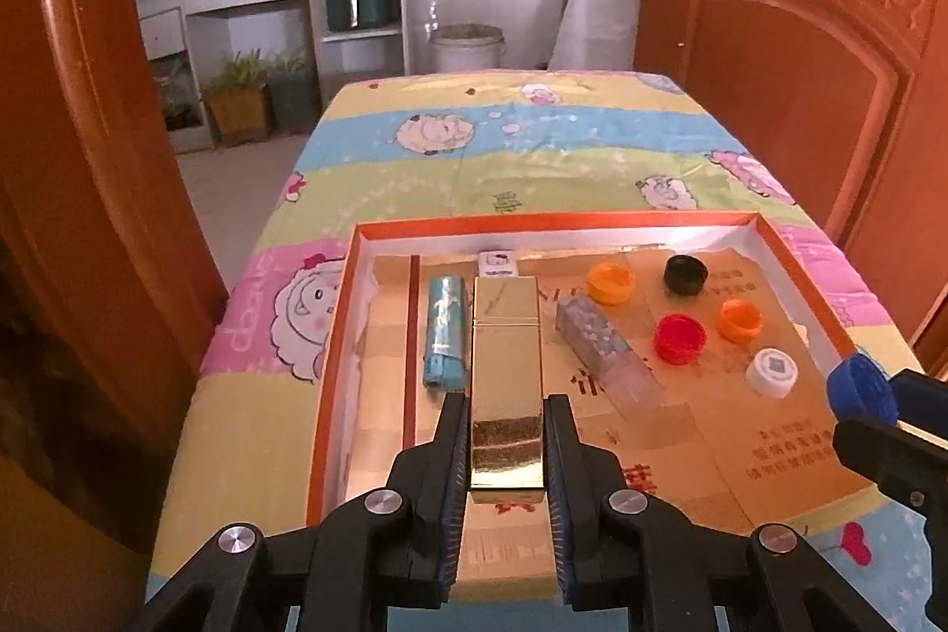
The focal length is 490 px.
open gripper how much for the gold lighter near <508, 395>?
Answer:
Looks like 18 millimetres.
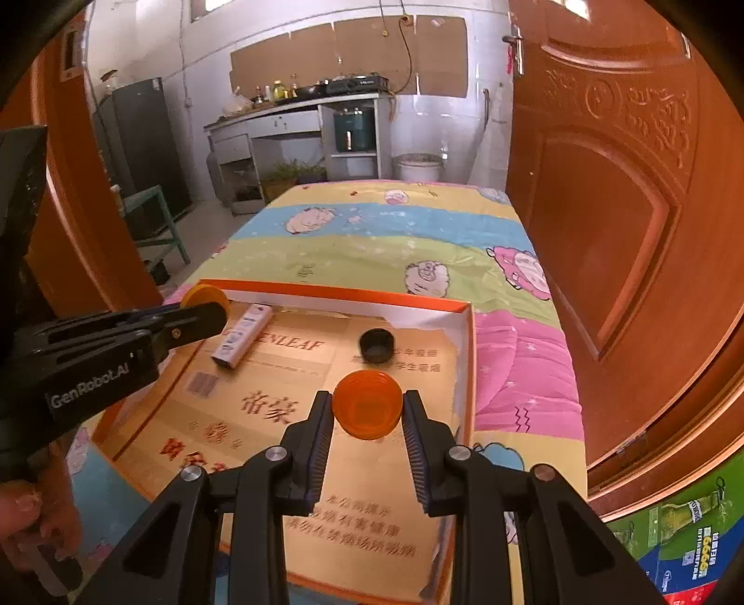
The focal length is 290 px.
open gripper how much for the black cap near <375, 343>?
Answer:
Looks like 29 millimetres.
